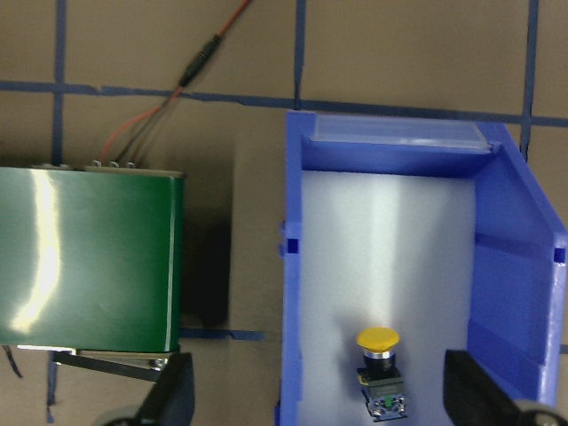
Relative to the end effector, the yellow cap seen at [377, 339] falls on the right.
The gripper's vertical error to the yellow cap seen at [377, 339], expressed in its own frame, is 8.3 cm down.
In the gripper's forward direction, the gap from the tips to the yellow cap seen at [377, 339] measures 21.4 cm.
